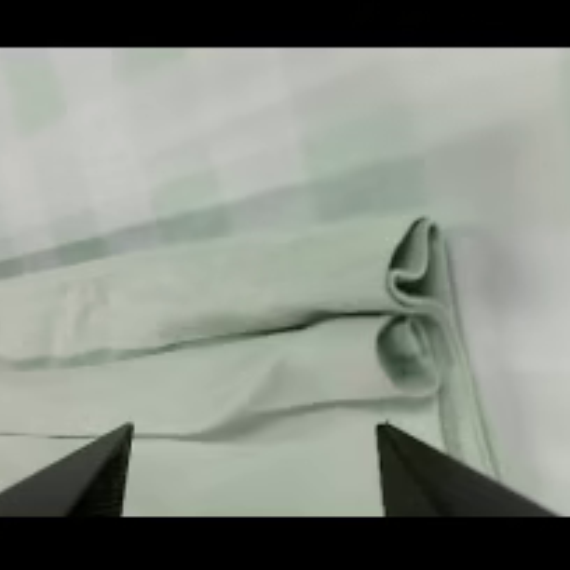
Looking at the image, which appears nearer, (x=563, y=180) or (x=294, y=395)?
(x=563, y=180)

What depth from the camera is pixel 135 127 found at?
26.1 centimetres

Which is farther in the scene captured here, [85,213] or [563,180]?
[85,213]

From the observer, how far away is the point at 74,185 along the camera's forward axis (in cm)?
29.9

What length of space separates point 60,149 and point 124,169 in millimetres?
45

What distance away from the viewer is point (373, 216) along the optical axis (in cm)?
20.7

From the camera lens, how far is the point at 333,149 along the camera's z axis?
8.18 inches

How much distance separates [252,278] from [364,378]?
5.6cm

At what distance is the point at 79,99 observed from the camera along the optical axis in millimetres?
278

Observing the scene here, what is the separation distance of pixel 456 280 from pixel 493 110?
49mm

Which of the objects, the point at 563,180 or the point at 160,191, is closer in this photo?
the point at 563,180

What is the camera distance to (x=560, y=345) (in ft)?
0.598

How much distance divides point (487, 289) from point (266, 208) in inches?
3.26

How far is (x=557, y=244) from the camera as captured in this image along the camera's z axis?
0.573ft

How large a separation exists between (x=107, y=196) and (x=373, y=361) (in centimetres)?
14.5

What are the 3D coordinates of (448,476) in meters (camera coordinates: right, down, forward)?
(0.039, 0.046, 0.153)

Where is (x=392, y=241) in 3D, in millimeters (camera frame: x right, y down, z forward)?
(33, -13, 201)

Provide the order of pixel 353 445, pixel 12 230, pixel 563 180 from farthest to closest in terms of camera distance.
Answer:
pixel 12 230, pixel 353 445, pixel 563 180

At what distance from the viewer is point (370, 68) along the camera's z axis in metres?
0.193

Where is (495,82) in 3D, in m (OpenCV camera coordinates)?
(0.054, -0.052, 0.173)

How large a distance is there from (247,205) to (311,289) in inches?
1.61

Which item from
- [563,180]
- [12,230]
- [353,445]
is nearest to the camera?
[563,180]

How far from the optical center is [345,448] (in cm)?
24.0
